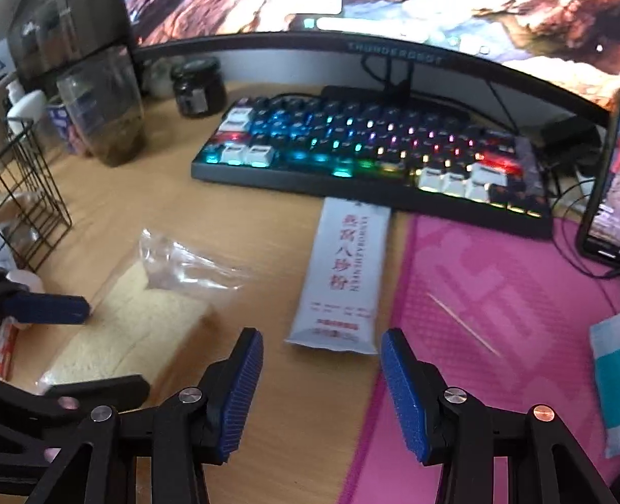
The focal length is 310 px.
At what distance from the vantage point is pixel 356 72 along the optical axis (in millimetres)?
363

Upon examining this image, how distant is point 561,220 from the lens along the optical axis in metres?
0.219

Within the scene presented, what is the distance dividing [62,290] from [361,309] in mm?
239

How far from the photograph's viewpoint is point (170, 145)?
314 millimetres

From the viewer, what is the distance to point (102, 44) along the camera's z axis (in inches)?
11.59

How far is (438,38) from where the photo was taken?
0.178m

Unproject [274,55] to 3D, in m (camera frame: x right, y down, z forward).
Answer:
(-0.051, -0.275, 0.377)

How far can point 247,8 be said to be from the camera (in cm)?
20.1

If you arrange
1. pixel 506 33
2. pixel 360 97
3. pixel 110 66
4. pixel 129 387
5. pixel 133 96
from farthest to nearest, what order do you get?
pixel 360 97, pixel 133 96, pixel 110 66, pixel 506 33, pixel 129 387

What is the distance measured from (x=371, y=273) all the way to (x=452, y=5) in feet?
0.660

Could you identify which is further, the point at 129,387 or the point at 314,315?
the point at 314,315

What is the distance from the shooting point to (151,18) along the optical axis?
219 millimetres

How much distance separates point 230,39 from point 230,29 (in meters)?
0.010

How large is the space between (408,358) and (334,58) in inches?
15.42

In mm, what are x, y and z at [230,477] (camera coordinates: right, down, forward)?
(-43, 117, 129)

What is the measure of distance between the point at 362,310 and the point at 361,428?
0.217ft

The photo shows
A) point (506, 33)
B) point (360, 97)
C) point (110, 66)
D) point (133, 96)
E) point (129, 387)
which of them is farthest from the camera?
point (360, 97)

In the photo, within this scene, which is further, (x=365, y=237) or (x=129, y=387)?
(x=365, y=237)

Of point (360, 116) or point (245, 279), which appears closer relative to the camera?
point (245, 279)

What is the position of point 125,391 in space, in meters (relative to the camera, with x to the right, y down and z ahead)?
(-0.082, 0.061, 0.111)

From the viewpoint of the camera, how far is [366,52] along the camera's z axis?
0.682 ft

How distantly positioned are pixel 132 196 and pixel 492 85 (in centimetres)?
43.4

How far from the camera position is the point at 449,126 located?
0.246 meters
